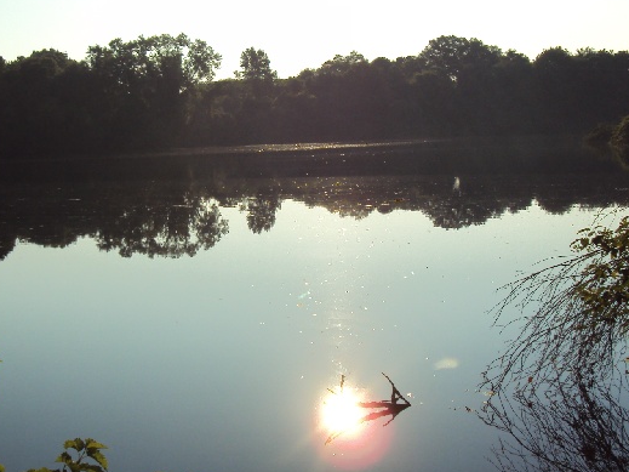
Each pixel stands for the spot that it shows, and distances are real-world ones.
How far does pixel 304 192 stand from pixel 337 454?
64.3ft

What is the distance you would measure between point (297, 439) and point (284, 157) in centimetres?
4012

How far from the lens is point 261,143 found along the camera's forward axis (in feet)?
211

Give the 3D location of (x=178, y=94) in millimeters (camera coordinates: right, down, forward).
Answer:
(-9597, -10026, 59273)

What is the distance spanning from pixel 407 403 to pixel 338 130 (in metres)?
61.9

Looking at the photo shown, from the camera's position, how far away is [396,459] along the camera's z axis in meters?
6.26

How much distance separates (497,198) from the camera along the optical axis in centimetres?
2247

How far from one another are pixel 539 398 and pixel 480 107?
68192mm

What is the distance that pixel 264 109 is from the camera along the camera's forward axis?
221 ft

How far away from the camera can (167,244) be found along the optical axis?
54.3 ft

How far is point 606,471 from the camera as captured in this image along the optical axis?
596 cm

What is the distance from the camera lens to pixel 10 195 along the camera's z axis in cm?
2657

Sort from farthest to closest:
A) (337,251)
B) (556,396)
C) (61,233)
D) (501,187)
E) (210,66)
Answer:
(210,66) > (501,187) > (61,233) > (337,251) > (556,396)

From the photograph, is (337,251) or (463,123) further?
(463,123)

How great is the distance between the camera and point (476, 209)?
20.2 metres

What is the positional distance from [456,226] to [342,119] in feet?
172

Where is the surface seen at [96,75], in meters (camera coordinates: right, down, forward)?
(-14.41, -10.58, 55.07)

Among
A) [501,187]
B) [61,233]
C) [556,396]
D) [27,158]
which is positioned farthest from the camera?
[27,158]

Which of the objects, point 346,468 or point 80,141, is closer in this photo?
point 346,468

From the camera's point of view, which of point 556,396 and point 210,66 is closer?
point 556,396

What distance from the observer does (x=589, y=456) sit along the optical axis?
6.20 metres

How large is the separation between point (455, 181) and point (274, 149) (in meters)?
28.6

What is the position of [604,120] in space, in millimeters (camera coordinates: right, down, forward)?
(24078, -9591, 72302)
